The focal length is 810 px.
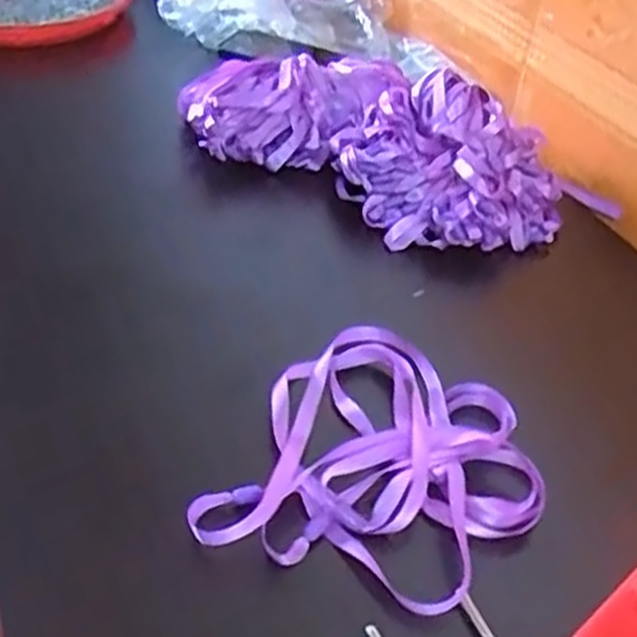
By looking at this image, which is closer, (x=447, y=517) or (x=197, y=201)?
(x=447, y=517)

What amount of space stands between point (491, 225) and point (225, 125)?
23.4 centimetres

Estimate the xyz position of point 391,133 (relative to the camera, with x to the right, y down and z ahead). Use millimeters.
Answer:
(58, -148, 642)

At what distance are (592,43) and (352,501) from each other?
0.45m

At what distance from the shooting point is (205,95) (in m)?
0.68

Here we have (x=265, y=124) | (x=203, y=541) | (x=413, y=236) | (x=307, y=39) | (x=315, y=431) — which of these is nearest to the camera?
(x=203, y=541)

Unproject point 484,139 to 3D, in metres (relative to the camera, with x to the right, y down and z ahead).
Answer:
(0.130, -0.140, 0.629)

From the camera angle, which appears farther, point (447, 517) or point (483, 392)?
point (483, 392)

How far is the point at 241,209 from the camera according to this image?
2.252 ft

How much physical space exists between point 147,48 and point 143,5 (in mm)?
49

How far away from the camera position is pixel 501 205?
60.8 centimetres

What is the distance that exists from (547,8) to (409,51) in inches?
7.14

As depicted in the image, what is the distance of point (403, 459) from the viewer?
0.44 meters

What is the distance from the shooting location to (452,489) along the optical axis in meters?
0.43

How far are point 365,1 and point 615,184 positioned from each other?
372mm

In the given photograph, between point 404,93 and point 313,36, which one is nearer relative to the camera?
point 404,93

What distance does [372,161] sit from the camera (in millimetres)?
632

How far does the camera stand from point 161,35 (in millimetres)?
889

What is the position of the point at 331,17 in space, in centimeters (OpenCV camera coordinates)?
(1.4, -34.3, 91.0)

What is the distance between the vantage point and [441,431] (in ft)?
1.50

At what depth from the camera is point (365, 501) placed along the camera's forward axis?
0.43 meters

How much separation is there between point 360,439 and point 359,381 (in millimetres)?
80

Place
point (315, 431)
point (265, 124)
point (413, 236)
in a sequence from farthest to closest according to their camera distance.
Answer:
point (265, 124), point (413, 236), point (315, 431)
